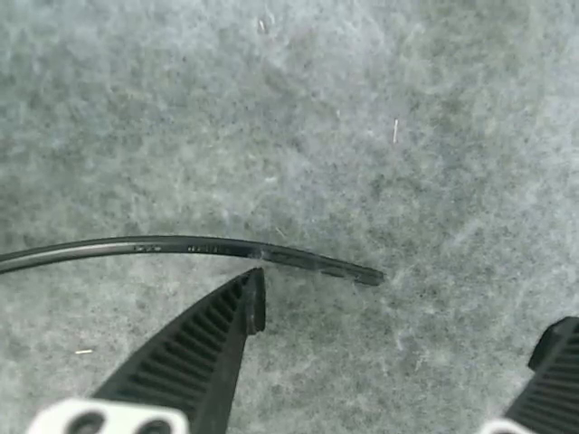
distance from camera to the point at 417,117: 13 cm
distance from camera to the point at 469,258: 13 cm
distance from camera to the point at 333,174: 13 cm
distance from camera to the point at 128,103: 12 cm
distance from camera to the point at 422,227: 13 cm
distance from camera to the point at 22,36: 12 cm
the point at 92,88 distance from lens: 12 cm
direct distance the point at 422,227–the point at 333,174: 3 cm
